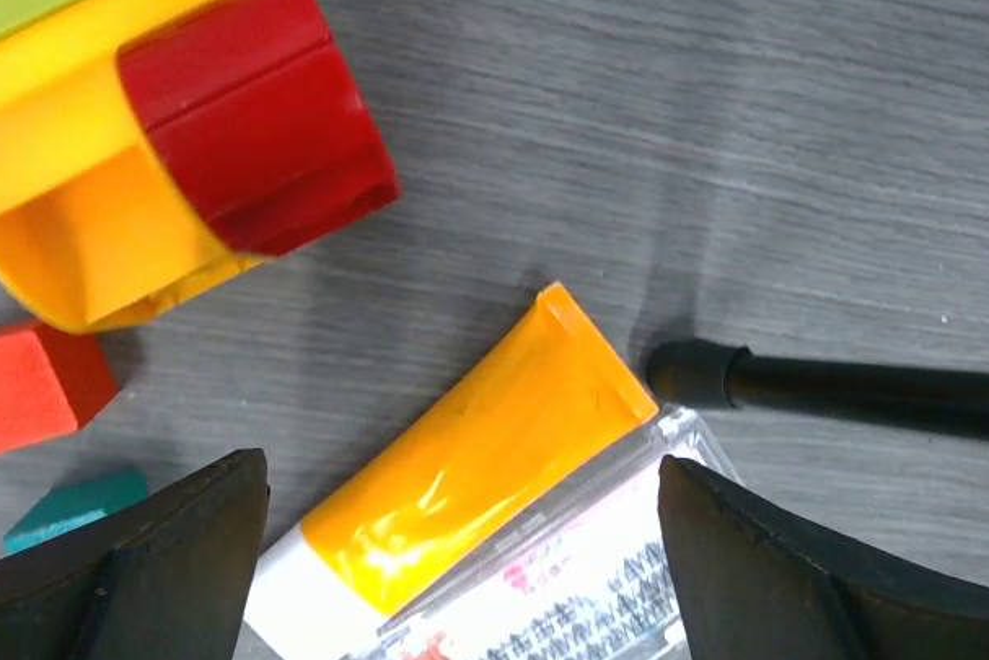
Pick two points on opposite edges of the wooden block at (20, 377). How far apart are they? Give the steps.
Real size: about 2.5 cm
Endpoints: (0, 328), (45, 439)
Apparent size = sqrt((45 - 0)^2 + (439 - 328)^2) = 120 px
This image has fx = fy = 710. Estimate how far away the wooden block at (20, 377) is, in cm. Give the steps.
Distance from the camera = focal length * real size / apparent size = 710 * 2.5 / 120 = 14.8 cm
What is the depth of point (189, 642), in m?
0.11
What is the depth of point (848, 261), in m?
0.19
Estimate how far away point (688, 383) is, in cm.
17.5
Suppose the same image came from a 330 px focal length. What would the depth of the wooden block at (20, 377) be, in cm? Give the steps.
Distance from the camera = focal length * real size / apparent size = 330 * 2.5 / 120 = 6.9 cm
